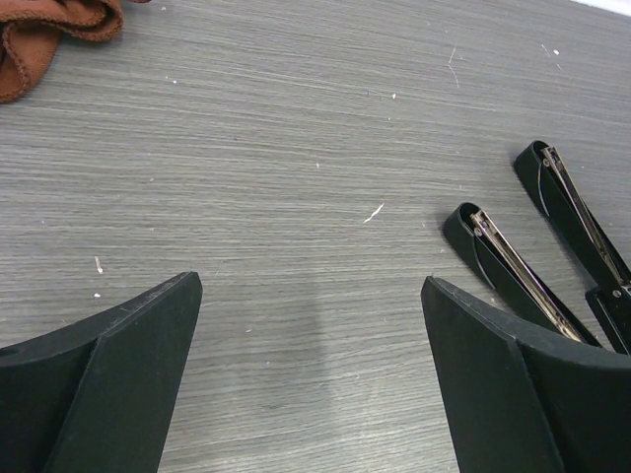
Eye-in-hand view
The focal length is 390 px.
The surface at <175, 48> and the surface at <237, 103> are 6.4 cm apart.
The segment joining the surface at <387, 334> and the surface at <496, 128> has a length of 24.1 cm.
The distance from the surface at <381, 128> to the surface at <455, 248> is 11.7 cm.
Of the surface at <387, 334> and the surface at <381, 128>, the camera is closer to the surface at <387, 334>.
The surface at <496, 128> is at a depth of 37.2 cm.
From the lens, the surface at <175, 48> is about 29.1 cm away.
